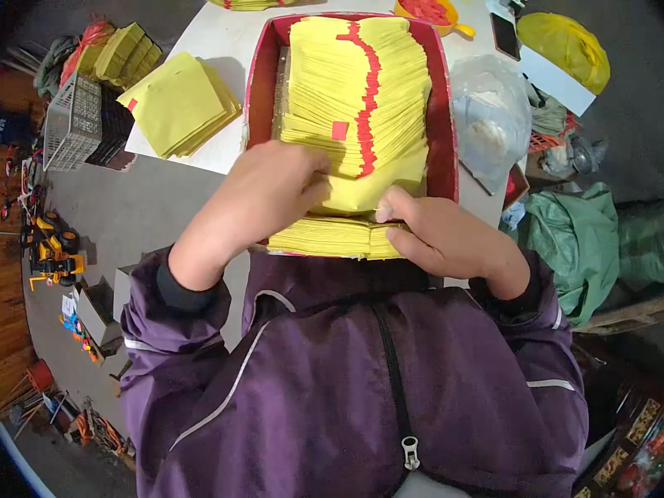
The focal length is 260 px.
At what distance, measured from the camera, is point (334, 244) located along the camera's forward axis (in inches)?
10.92

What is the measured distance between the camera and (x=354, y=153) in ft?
0.903

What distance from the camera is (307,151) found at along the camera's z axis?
0.197 metres

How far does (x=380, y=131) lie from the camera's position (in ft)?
0.887

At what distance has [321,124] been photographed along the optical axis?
27.1 centimetres

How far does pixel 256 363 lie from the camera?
0.657ft

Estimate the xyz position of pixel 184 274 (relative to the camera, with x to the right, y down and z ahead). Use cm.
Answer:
(-11.8, 2.1, 18.0)

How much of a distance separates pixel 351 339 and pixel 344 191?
15.7cm

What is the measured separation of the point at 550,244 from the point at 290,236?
31.24 inches

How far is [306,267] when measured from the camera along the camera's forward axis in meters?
0.393

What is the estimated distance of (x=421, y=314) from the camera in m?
0.234

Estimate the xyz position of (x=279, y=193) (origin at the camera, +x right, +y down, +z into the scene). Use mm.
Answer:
(-40, -42, 187)

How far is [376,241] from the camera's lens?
0.281m

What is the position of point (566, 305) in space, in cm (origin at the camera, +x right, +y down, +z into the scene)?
(79.6, 19.7, 57.2)
